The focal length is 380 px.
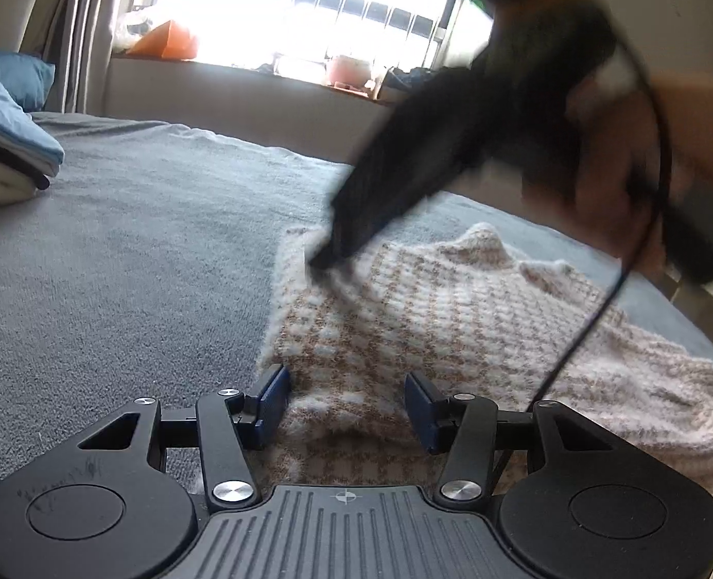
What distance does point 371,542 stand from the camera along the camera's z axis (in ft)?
0.169

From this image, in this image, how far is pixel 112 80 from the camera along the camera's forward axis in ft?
3.609

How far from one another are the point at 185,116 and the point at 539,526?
1482 mm

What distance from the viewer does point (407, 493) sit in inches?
2.60

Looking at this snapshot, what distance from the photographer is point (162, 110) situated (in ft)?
3.885

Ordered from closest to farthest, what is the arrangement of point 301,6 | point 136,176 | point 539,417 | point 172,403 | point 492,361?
point 539,417, point 172,403, point 492,361, point 136,176, point 301,6

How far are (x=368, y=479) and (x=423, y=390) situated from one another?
4.0 cm

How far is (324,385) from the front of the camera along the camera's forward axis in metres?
0.147

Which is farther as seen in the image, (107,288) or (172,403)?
(107,288)

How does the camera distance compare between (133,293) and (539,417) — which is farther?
(133,293)

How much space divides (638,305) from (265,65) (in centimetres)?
191.3

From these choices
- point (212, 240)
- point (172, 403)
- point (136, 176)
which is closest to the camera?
point (172, 403)

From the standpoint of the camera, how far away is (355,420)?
0.445 feet

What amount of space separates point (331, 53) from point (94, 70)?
1.192 m

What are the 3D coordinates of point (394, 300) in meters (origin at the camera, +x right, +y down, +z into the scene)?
(0.020, 0.006, 0.205)

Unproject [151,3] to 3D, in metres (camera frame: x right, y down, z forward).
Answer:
(-1.117, -1.577, 1.462)

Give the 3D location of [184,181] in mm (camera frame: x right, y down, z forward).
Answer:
(-187, -117, 382)

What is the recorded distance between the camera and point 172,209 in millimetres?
311

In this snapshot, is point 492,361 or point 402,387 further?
point 492,361

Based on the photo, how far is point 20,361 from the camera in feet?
0.409

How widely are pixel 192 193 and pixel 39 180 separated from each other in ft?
0.542

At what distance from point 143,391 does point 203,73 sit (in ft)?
4.516

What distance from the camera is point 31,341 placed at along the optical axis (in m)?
0.137
